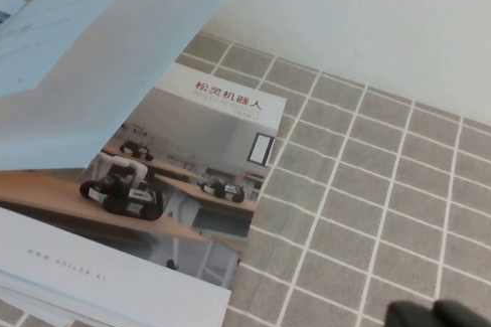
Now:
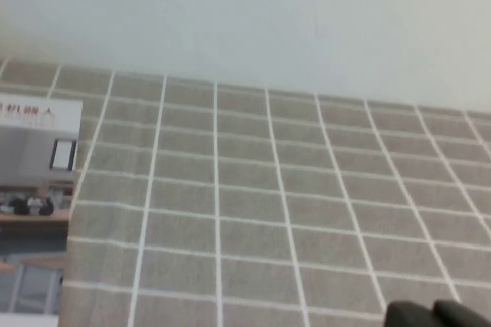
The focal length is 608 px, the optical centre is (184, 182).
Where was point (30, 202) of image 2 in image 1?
[227, 188]
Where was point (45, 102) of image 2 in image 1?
[255, 94]
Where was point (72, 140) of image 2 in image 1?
[271, 136]
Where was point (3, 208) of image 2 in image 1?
[206, 188]
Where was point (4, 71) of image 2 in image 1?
[226, 55]
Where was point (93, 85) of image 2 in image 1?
[298, 82]
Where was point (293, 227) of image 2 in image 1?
[444, 267]
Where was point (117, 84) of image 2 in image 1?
[320, 85]
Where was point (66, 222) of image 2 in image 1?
[251, 212]
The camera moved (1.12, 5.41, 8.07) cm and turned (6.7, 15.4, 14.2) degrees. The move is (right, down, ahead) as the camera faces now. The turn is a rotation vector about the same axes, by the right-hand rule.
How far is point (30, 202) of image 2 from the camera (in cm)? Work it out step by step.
In image 1: (227, 188)
Lens distortion: small
With the camera's turn undone = (227, 188) rotated by (-6.7, -15.4, -14.2) degrees = (72, 269)
Disparity in y = 269 − 202 = 67 px
Pixels from centre = 269 − 182 = 87 px
Depth = (focal length × move down − pixels from centre × move ahead) / disparity = (608 × 5.41 − 87 × 8.07) / 67 = (3289.28 − 702.09) / 67 = 2587.19 / 67 = 38.6 cm
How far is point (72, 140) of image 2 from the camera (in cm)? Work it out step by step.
In image 1: (271, 136)
Lens distortion: small
With the camera's turn undone = (271, 136) rotated by (-6.7, -15.4, -14.2) degrees = (103, 207)
Disparity in y = 207 − 140 = 67 px
Pixels from centre = 207 − 182 = 25 px
Depth = (focal length × move down − pixels from centre × move ahead) / disparity = (608 × 5.41 − 25 × 8.07) / 67 = (3289.28 − 201.75) / 67 = 3087.53 / 67 = 46.1 cm
